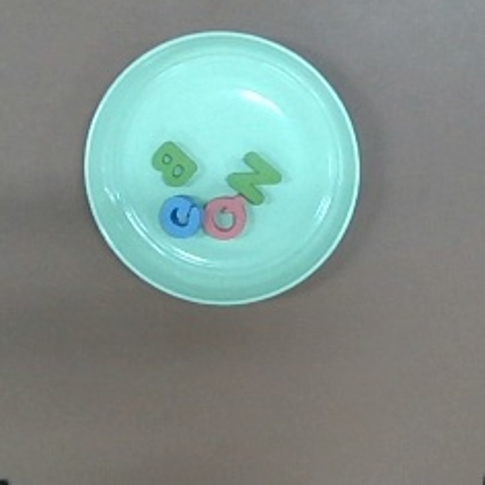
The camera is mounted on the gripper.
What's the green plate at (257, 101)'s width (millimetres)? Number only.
199
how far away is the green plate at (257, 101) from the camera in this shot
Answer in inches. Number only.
22.9
